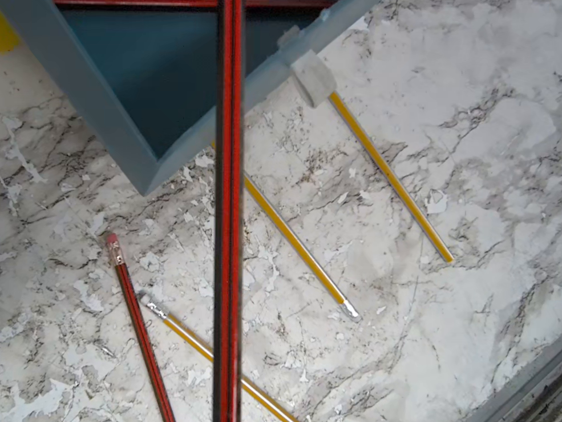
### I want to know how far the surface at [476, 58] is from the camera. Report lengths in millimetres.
394

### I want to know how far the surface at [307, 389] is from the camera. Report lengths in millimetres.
264

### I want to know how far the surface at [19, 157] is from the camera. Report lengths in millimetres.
217

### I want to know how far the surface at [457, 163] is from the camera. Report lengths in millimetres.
361

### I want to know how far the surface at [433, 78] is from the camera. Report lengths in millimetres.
369

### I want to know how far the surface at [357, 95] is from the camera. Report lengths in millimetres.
332

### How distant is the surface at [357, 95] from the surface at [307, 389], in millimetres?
216

